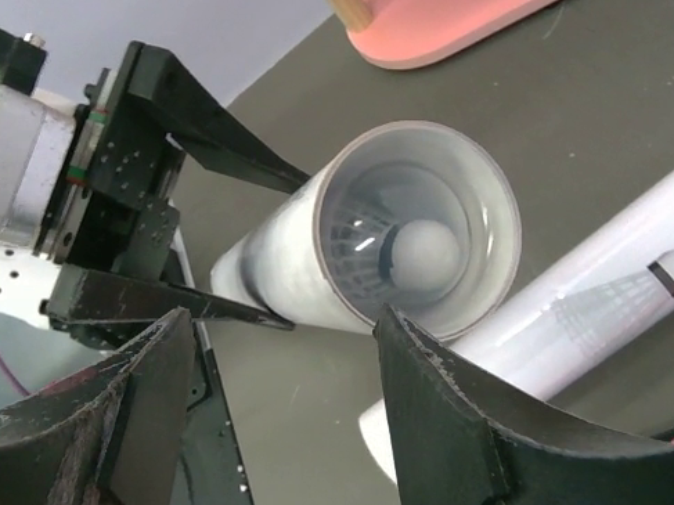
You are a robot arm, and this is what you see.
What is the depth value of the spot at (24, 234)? About 15.1cm.
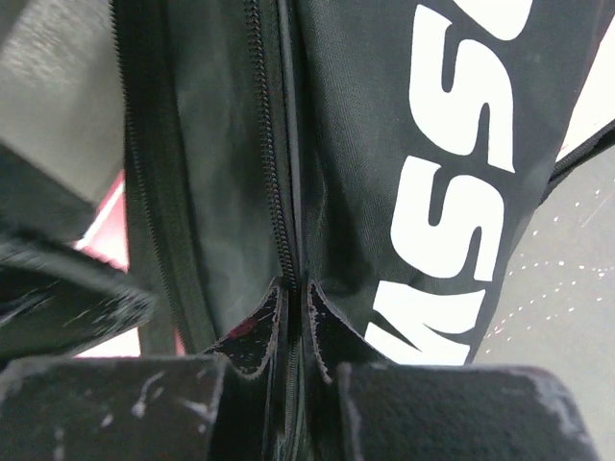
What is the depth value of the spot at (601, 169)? About 22.3cm.
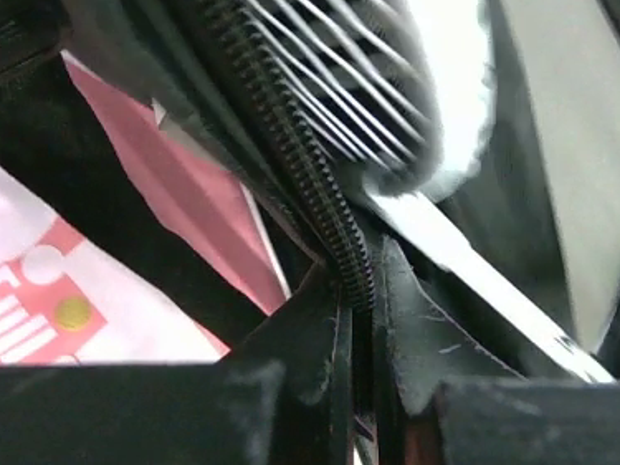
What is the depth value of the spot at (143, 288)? About 24.5cm.
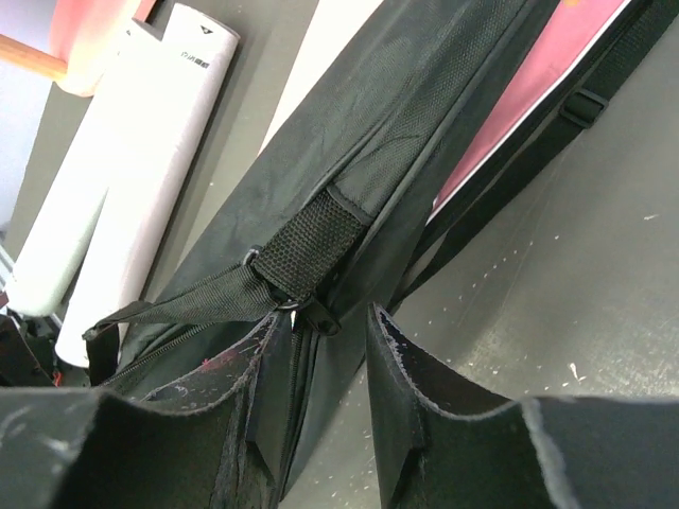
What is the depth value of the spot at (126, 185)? About 43.2cm.
